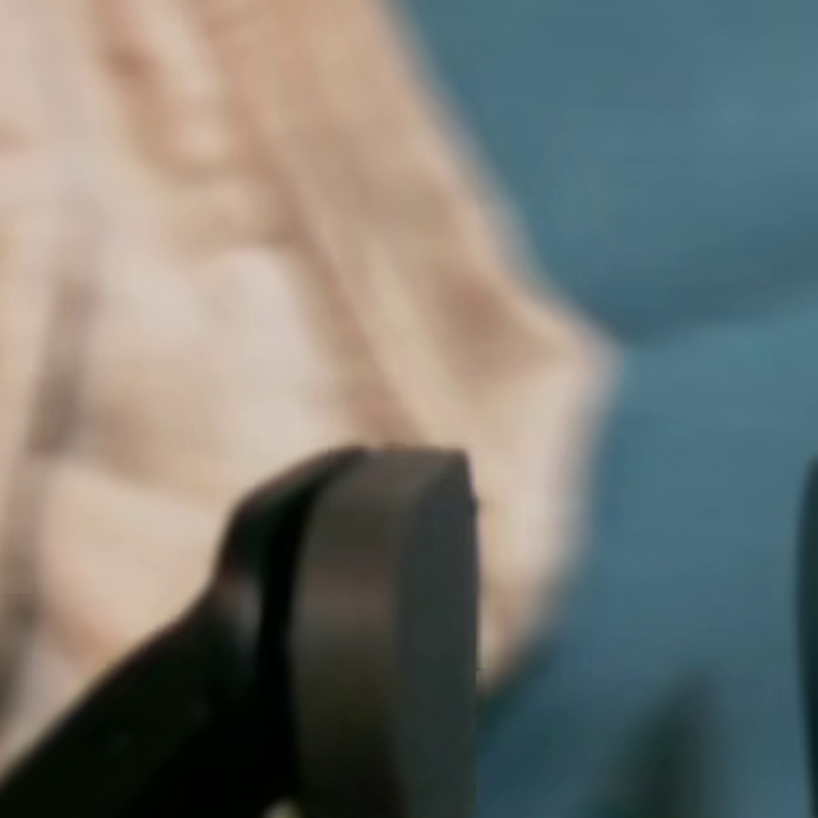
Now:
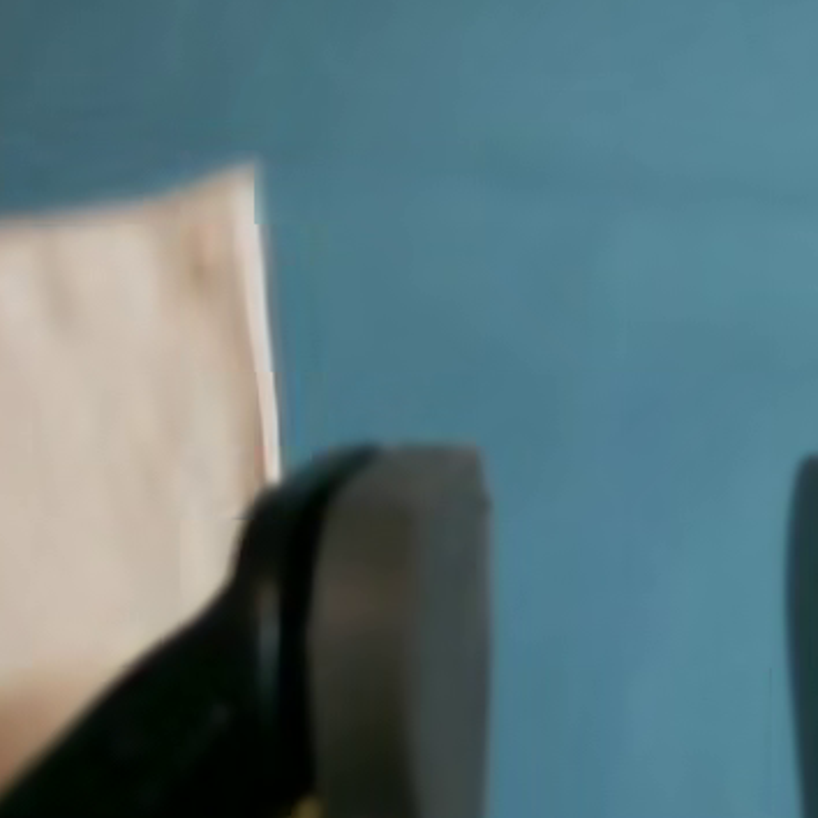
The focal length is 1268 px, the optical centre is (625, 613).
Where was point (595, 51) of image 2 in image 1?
out of view
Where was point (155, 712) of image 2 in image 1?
on the gripper
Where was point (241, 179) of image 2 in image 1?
out of view
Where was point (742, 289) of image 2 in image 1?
out of view
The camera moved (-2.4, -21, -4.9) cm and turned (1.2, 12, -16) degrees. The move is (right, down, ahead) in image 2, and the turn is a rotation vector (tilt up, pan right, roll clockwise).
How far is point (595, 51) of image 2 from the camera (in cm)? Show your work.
Match in image 1: out of view, so can't triangulate
Estimated depth ≈ 22.3 cm
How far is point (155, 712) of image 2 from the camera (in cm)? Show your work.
Match in image 1: it moves with the camera, so can't triangulate
Estimated depth ≈ 8.3 cm
